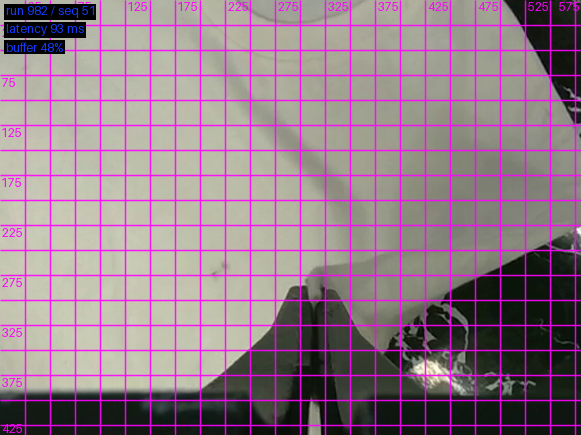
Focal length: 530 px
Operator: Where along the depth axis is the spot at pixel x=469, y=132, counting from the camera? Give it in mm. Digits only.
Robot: 294
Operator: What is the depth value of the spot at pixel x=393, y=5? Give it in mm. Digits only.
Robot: 302
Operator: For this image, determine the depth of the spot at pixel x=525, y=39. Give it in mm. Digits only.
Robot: 275
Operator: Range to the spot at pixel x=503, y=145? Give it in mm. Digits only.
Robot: 288
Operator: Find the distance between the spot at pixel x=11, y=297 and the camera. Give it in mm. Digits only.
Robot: 479
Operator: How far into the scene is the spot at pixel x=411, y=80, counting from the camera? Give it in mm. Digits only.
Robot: 304
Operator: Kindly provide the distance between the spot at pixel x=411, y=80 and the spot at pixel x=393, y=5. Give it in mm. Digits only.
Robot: 43
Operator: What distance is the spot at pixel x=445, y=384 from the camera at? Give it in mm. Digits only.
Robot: 321
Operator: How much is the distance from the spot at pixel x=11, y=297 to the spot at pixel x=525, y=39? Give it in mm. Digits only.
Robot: 453
